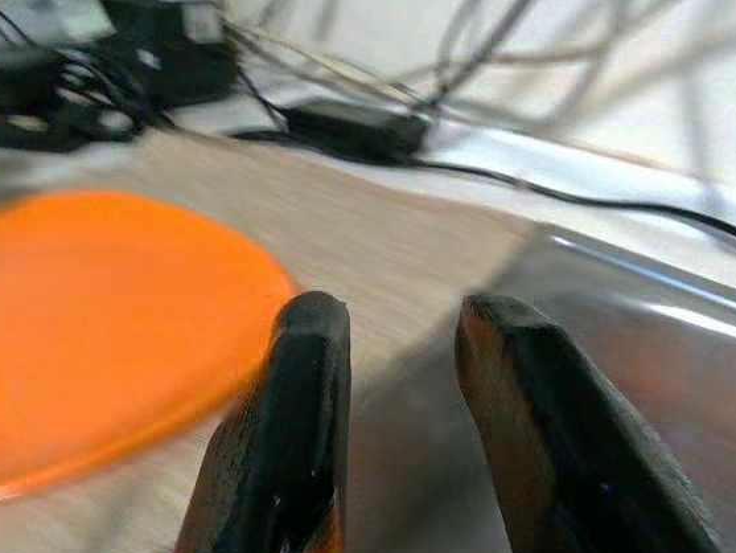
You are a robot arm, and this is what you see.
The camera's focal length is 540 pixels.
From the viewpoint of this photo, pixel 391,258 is 32 cm away.
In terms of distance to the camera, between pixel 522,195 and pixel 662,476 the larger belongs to pixel 522,195.
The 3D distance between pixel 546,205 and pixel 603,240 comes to 6 cm.
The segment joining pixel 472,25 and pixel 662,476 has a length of 45 cm.
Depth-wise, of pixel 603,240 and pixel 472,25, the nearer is pixel 603,240.
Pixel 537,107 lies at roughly 44 cm from the camera.
